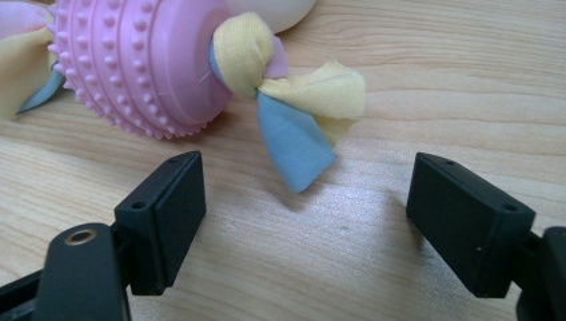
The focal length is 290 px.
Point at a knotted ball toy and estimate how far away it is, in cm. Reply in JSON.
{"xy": [158, 56], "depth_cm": 7.5}
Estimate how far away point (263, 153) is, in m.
0.11
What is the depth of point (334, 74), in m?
0.10
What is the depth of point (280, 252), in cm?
9.6
